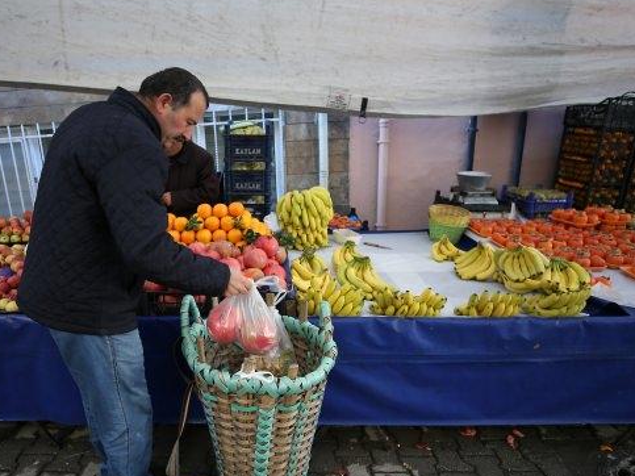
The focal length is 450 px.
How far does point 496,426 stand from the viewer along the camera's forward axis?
3534 mm

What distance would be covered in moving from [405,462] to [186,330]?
6.01ft

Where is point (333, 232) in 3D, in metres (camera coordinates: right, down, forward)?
(0.13, -0.05, 4.74)

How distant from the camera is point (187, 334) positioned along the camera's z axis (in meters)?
2.30

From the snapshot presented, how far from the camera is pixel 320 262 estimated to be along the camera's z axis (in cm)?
372

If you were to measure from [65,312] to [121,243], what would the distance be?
517 millimetres

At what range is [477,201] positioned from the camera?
543cm

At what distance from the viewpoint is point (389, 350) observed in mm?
2973

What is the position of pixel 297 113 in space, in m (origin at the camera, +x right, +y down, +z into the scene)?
(-0.33, -1.78, 6.69)

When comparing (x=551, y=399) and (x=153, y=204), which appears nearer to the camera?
(x=153, y=204)

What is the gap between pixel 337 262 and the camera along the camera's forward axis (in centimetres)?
388

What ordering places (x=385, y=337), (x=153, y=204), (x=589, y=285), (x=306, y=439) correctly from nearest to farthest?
(x=153, y=204), (x=306, y=439), (x=385, y=337), (x=589, y=285)

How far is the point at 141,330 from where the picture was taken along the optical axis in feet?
9.08

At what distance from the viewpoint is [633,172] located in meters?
6.05

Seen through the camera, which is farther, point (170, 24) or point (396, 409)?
point (170, 24)

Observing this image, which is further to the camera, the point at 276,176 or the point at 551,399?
the point at 276,176

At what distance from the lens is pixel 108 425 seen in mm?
2168

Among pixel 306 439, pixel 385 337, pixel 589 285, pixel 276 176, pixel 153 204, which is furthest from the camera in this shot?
pixel 276 176

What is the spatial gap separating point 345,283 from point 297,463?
1.44m

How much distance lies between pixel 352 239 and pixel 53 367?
270 centimetres

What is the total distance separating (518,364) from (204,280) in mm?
2202

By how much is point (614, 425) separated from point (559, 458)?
2.13 feet

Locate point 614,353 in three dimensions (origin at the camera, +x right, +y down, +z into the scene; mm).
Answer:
(1847, 741, 3167)
